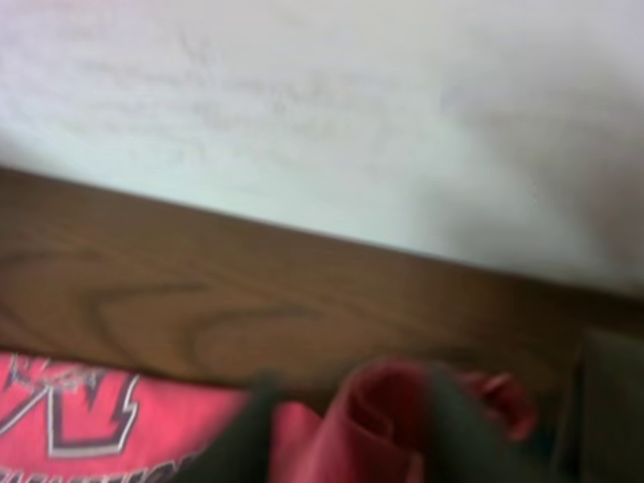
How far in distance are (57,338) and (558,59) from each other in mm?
374

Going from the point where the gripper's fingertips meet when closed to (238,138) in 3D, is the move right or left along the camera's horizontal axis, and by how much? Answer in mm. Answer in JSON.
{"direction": "left", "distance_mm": 59}

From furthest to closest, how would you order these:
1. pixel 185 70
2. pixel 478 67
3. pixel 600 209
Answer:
1. pixel 185 70
2. pixel 600 209
3. pixel 478 67

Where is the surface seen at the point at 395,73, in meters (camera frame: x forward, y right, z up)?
(0.195, 0.033, 0.076)

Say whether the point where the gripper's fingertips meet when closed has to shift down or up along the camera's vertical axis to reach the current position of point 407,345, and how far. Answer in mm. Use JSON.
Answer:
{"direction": "down", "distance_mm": 36}

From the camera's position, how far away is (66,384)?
322mm

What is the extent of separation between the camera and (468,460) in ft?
0.20

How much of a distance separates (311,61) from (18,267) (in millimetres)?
331

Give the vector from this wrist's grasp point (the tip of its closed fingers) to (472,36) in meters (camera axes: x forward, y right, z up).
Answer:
(0.073, 0.054, 0.115)

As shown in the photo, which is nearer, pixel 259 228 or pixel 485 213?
pixel 485 213

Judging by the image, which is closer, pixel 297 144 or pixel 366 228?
pixel 297 144

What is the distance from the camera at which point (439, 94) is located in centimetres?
19.6

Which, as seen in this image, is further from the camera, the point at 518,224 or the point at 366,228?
the point at 366,228

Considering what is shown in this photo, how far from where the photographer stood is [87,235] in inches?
15.52

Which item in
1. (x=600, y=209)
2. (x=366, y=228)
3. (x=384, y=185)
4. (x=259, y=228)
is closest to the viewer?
(x=600, y=209)

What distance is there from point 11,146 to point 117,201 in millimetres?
107

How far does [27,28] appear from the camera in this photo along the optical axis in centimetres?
26.0

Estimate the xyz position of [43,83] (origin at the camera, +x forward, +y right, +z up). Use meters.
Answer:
(0.302, -0.186, 0.106)

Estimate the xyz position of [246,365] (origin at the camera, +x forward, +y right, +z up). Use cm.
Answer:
(30.6, -5.2, -8.6)

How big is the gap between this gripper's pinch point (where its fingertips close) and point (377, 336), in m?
0.21

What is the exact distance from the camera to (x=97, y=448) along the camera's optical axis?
292 millimetres

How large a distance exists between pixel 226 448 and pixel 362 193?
228 millimetres

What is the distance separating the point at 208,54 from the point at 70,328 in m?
0.24

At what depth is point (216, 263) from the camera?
0.35 m

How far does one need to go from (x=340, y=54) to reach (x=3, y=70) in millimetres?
250

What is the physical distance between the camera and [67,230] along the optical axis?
0.40m

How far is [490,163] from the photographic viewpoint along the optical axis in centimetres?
22.0
